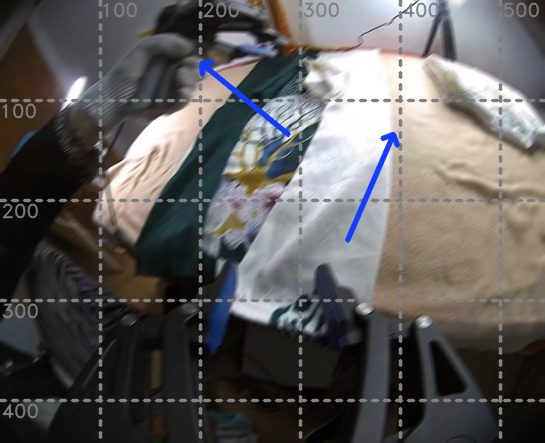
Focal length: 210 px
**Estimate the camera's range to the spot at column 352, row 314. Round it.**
Approx. 8 cm.

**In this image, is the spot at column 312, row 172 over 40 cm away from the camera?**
Nope.

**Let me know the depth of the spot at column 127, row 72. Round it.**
Approx. 13 cm.

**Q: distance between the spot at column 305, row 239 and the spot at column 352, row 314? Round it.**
Approx. 10 cm.

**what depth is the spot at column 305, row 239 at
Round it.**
Approx. 17 cm.

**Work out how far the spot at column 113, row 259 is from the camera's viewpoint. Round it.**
Approx. 75 cm.

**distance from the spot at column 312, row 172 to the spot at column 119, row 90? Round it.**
Approx. 21 cm.

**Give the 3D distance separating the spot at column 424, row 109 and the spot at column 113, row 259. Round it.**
Approx. 115 cm.

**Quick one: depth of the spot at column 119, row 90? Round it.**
Approx. 13 cm.

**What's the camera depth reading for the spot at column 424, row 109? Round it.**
Approx. 21 cm.

